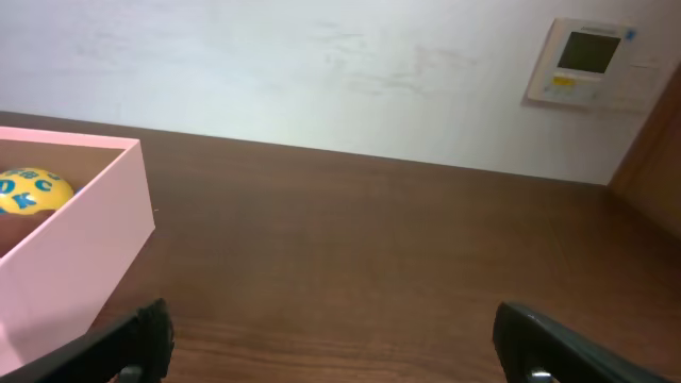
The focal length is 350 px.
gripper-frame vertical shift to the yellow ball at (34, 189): Down by 4.8 cm
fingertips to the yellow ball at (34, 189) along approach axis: 18.8 cm
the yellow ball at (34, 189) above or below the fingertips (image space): Above
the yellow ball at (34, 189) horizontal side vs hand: Left
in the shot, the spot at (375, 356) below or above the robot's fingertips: Below
